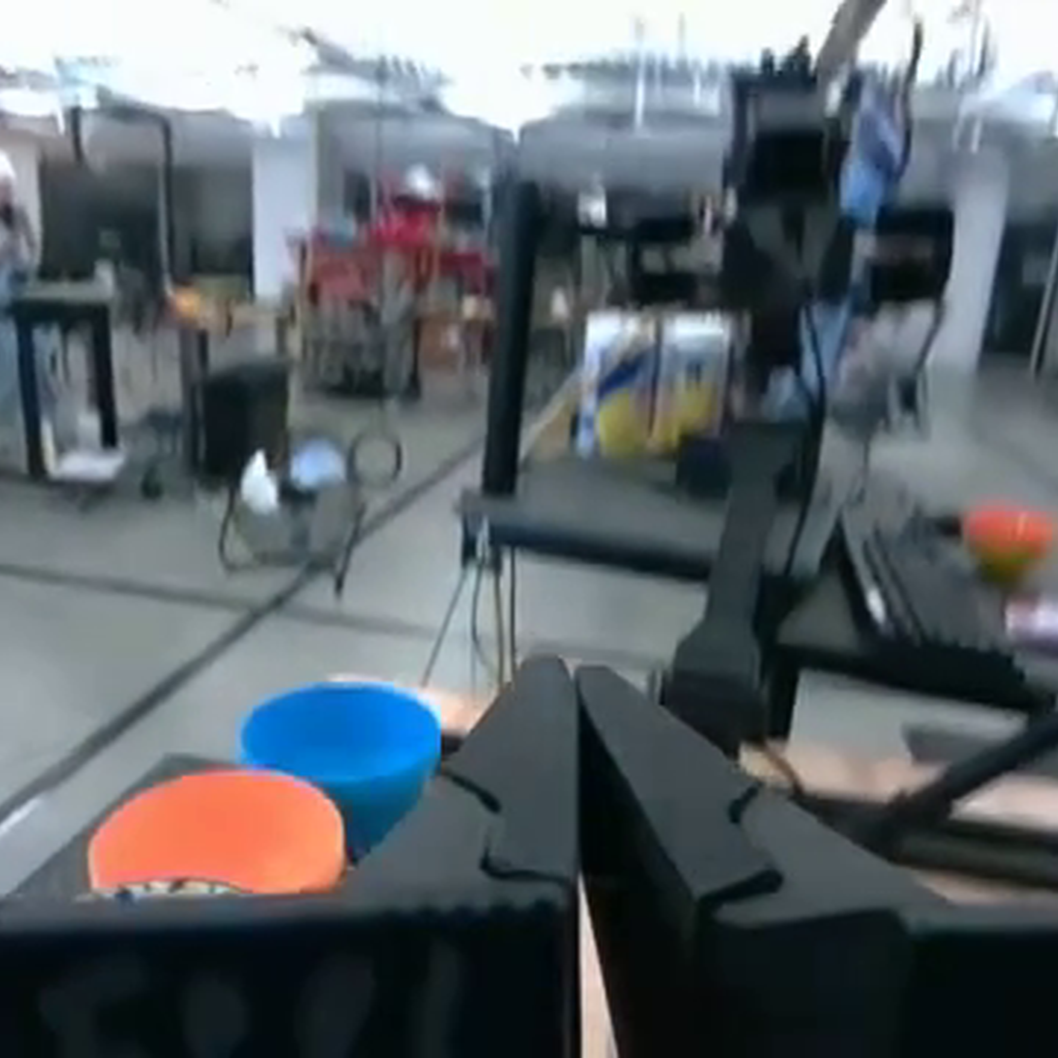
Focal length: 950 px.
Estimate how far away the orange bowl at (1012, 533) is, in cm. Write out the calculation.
Real span ≈ 12.1 cm
Edge pixels: (968, 545), (1053, 545)
Span in the image = 1053 − 968 = 85 px
Distance from the camera = focal length × real span ÷ span in the image = 950 × 12.1 ÷ 85 = 135.2 cm
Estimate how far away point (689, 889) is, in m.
0.063
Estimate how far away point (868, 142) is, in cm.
52.2
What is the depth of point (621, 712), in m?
0.090
